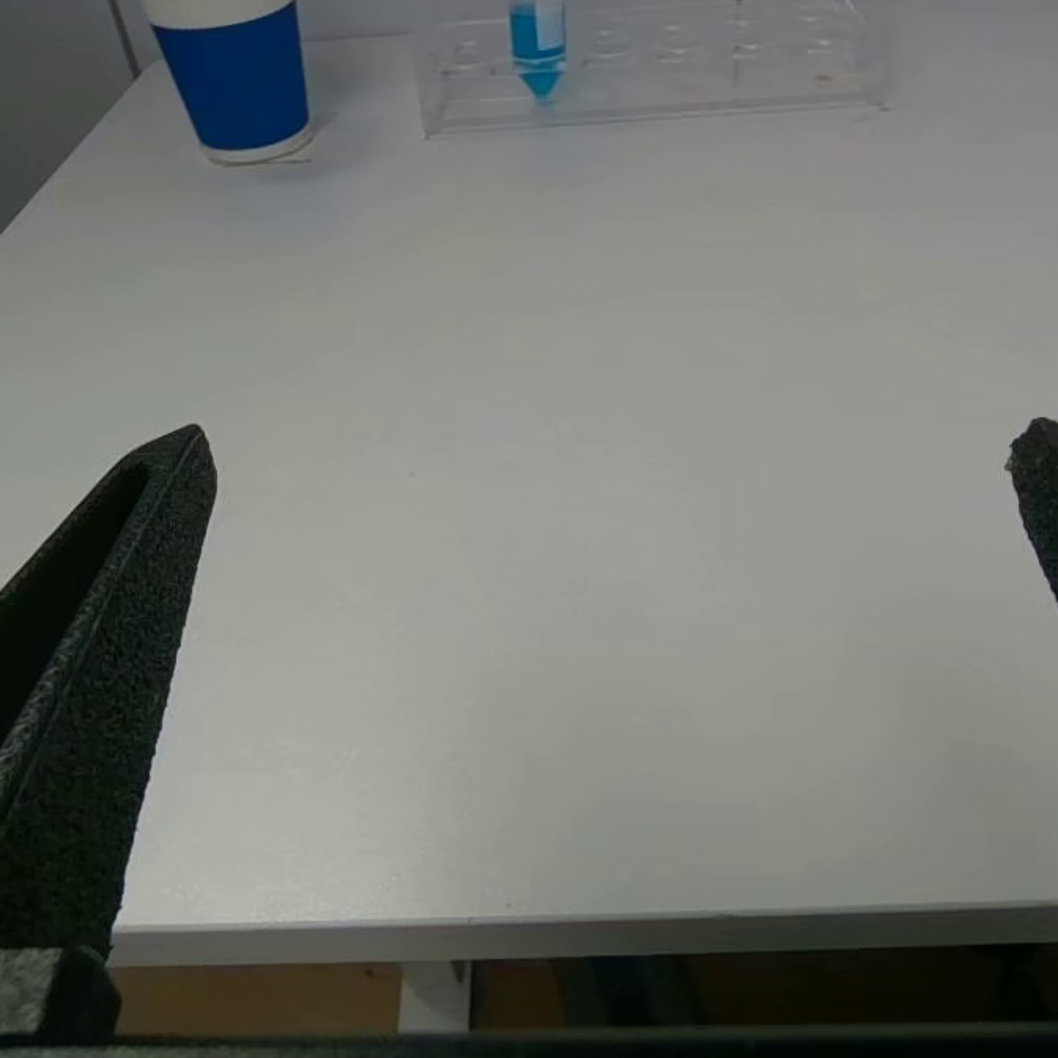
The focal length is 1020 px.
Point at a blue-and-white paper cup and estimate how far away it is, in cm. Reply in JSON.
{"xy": [222, 16], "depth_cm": 46.4}
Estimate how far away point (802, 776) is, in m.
0.235
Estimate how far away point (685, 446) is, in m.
0.326
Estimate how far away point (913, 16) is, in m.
0.605
